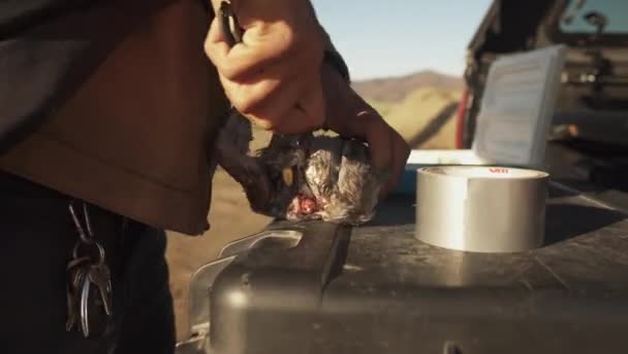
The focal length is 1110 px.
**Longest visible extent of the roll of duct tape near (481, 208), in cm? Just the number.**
11.8

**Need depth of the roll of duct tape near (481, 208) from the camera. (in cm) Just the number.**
101.1

